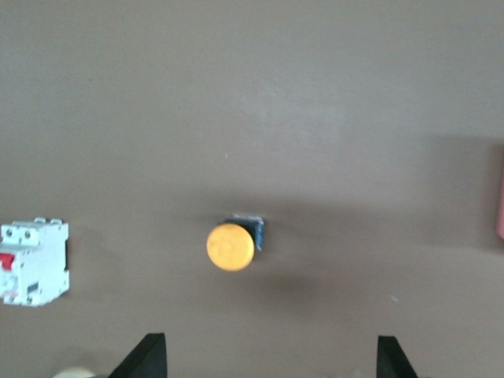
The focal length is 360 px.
Q: Compared with the yellow button at (232, 247), is the red button at (6, 258) further right or left in the photo?
A: left
Q: Which vertical direction in the frame moves the gripper away from the yellow button at (232, 247)?
A: down
Q: In the direction the gripper is pointing, would moving 250 mm leave the fingertips short of the yellow button at (232, 247)?
A: no
